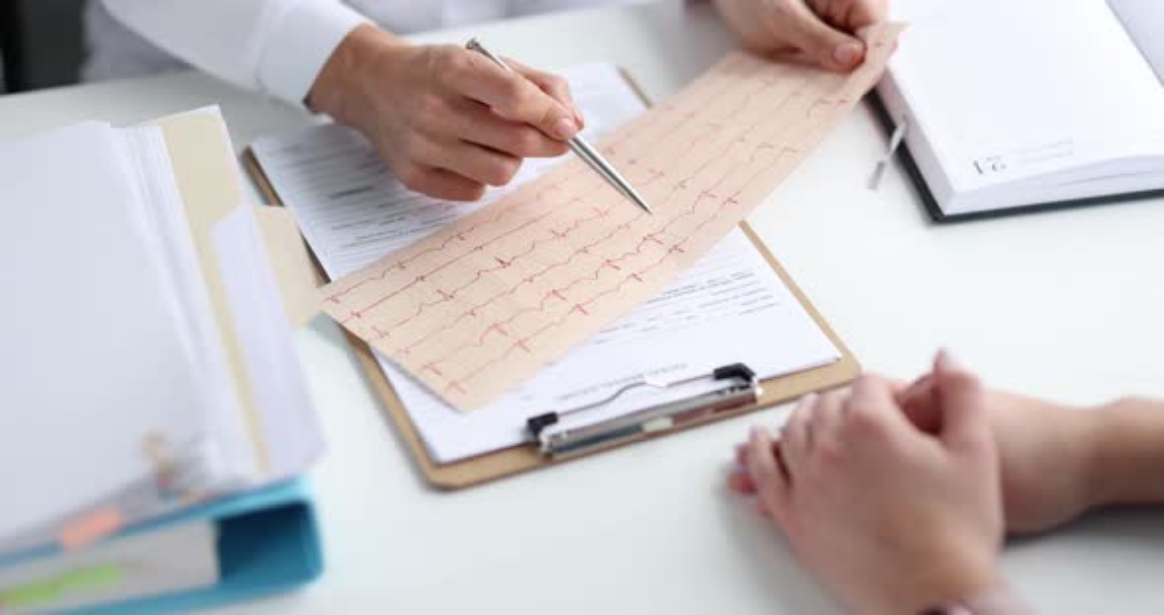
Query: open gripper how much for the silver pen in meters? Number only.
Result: 0.008
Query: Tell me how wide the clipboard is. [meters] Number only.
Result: 0.225
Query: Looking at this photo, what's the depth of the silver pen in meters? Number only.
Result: 0.946
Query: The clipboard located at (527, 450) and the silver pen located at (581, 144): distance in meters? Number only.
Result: 0.187
